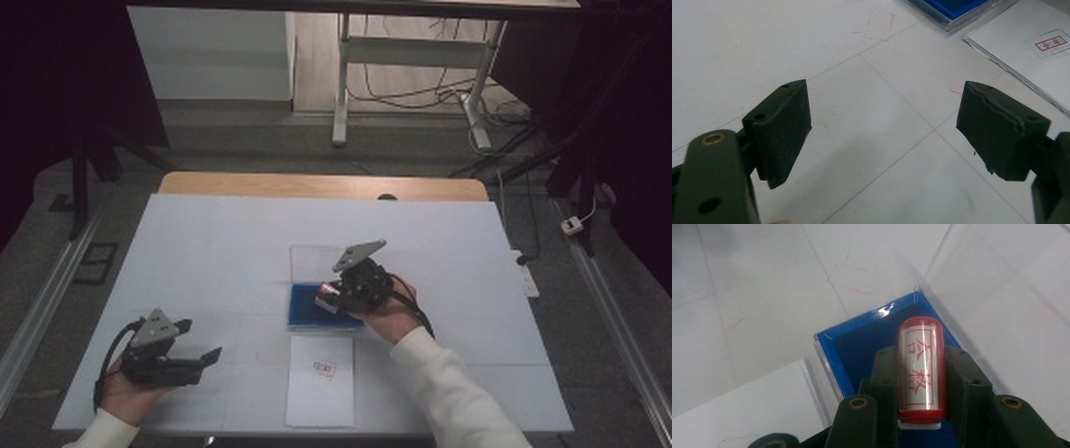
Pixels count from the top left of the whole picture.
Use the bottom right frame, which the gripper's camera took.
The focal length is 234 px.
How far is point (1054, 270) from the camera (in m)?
0.204
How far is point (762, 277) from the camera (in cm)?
20.4
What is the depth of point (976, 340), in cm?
17.6
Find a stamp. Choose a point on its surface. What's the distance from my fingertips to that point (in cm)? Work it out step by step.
Where the fingertips would meet: pixel (917, 371), depth ≈ 11.2 cm
Stamp: pixel (919, 369), depth ≈ 9.3 cm
Ahead = object depth - fingertip depth = 9.3 - 11.2 = -1.9 cm
Right of the fingertips ≈ -0.1 cm
Down from the fingertips ≈ -0.2 cm
Total distance = √(ahead² + right² + down²) = √((-1.9)² + (-0.1)² + (-0.2)²) = 1.9 cm
